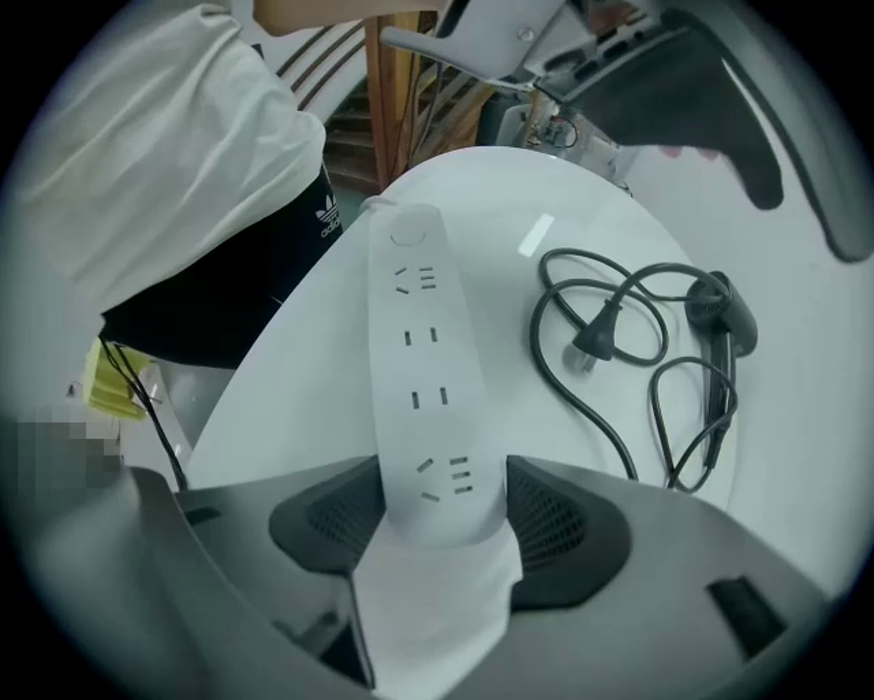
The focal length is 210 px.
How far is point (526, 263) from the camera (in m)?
0.16
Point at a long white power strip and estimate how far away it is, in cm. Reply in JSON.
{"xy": [441, 465], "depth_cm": 9.4}
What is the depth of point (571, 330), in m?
0.14
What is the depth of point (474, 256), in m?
0.16
